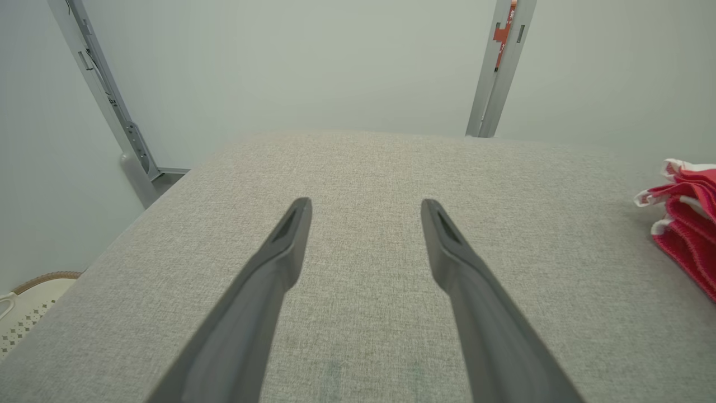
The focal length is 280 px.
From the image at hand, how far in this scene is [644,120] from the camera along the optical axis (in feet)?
2.102

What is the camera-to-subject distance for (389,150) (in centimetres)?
37.0

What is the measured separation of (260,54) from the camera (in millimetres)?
650

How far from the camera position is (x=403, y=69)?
641mm

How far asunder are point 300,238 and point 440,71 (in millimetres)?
660

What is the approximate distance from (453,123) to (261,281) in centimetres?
72.0

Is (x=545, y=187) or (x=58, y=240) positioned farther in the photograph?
(x=58, y=240)

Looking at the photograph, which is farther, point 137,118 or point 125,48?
point 137,118

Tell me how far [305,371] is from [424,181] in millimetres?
216

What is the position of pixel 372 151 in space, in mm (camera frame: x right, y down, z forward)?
(20, -56, 370)

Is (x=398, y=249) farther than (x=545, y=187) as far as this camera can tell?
No

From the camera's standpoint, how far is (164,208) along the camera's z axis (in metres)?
0.296

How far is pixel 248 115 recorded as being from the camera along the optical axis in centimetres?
74.6

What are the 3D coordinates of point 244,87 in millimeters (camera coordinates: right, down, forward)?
(-295, -273, 700)

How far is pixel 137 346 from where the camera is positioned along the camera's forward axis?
172mm

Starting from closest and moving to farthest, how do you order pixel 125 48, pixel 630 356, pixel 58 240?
pixel 630 356 → pixel 58 240 → pixel 125 48

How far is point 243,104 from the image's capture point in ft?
2.388

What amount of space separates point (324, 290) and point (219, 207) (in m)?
0.157

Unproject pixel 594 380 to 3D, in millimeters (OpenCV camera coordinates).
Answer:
(140, 112, 152)

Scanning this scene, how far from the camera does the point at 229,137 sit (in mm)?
790

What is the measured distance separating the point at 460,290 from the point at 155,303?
0.738 ft

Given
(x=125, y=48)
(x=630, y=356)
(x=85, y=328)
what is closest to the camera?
(x=630, y=356)
